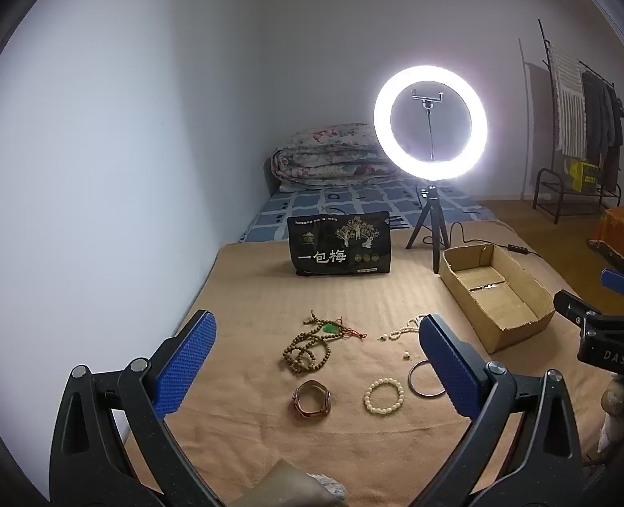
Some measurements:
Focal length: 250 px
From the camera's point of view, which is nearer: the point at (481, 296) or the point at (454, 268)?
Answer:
point at (481, 296)
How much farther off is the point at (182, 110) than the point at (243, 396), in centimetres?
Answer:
18.0
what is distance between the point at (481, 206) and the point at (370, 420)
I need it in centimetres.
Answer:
96.4
